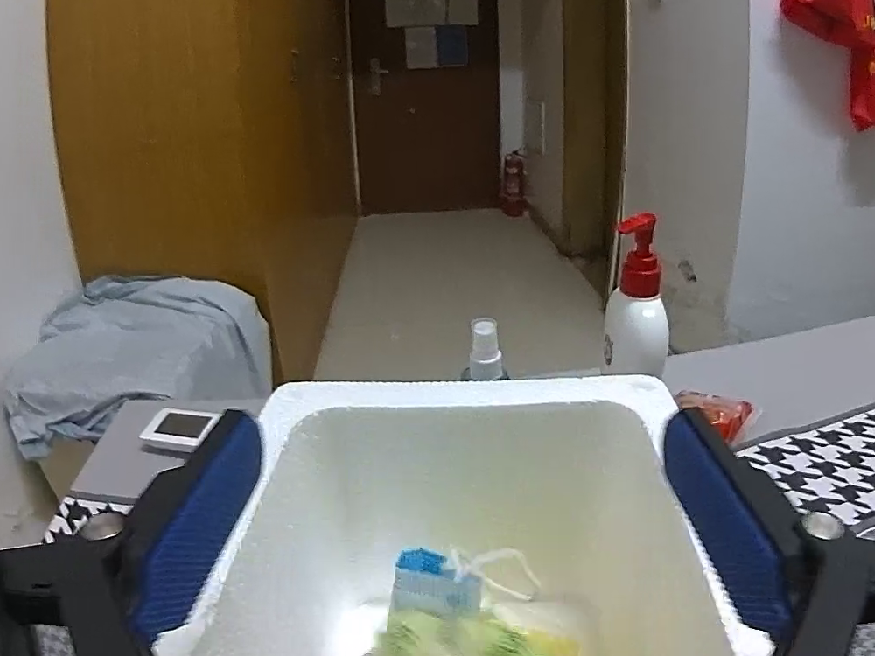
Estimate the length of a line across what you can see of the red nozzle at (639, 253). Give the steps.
Real size ≈ 5.5 cm
Opposite edges: (638, 214), (641, 298)
Size in pixels = sqrt((641 - 638)^2 + (298 - 214)^2) = 84 px
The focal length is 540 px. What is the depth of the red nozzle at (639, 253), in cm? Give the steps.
Depth = focal length * real size / size in pixels = 540 * 5.5 / 84 = 35.4 cm
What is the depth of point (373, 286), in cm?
270.0
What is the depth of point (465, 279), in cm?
275.5
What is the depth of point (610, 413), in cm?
21.4
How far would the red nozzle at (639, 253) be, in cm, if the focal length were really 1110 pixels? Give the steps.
Depth = focal length * real size / size in pixels = 1110 * 5.5 / 84 = 72.7 cm
